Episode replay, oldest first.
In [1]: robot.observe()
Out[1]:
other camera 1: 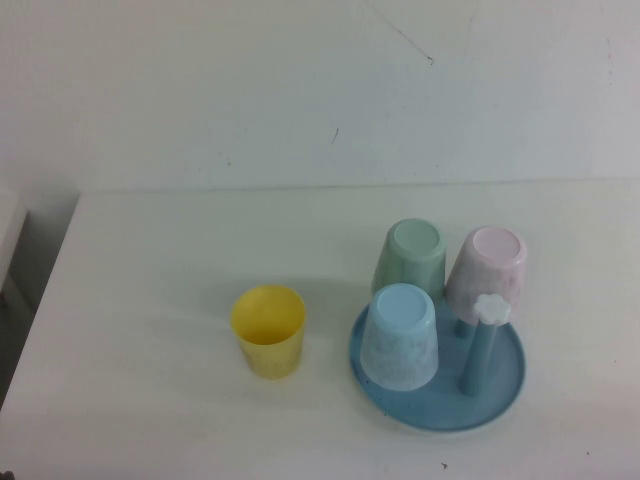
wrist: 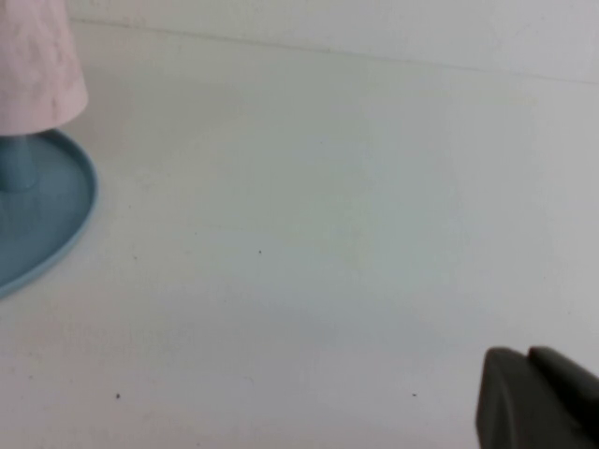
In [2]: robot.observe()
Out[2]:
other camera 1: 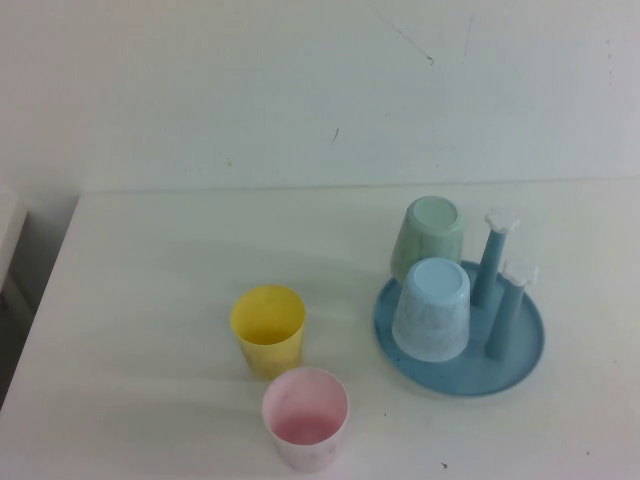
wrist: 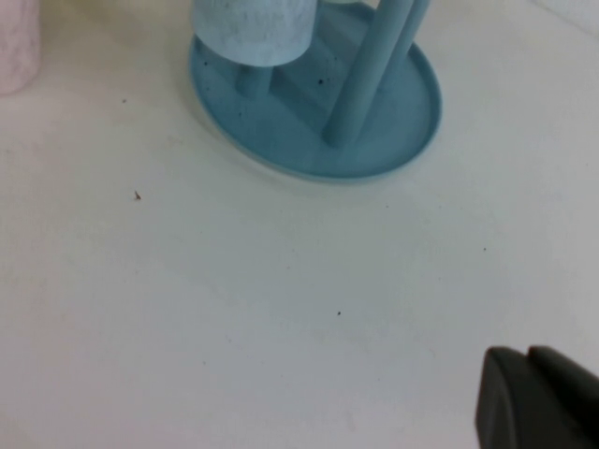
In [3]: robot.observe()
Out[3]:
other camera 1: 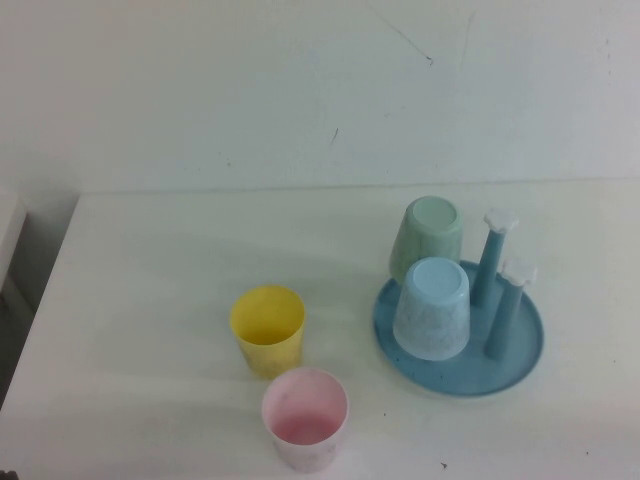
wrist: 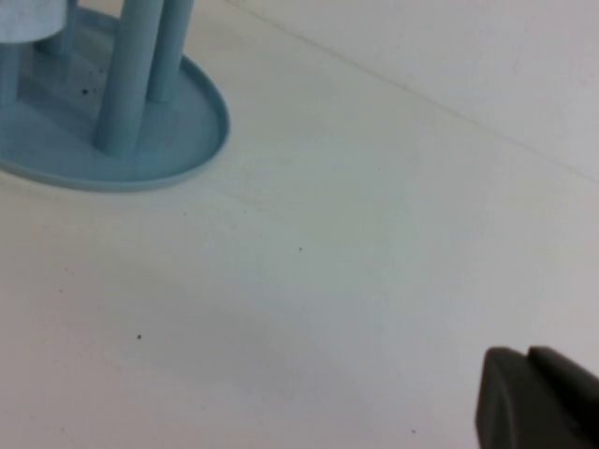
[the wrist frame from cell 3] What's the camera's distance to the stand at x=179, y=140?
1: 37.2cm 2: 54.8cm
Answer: 1
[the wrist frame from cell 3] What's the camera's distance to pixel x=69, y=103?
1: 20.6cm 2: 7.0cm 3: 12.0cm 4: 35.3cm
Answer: 4
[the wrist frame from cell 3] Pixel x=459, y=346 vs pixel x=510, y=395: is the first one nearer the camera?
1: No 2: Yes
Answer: 1
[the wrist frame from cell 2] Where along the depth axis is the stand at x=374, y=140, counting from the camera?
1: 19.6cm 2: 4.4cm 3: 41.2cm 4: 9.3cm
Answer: 3
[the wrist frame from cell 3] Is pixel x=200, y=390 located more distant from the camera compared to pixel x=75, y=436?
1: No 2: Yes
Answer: 2
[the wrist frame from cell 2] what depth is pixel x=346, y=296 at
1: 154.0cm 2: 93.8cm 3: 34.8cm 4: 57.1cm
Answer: 3
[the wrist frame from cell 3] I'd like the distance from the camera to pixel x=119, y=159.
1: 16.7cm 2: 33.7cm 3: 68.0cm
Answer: 2
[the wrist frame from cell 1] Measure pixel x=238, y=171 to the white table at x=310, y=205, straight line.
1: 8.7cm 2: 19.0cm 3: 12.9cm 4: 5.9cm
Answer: 4
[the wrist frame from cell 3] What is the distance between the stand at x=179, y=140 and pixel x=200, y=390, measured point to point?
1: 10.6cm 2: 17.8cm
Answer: 2
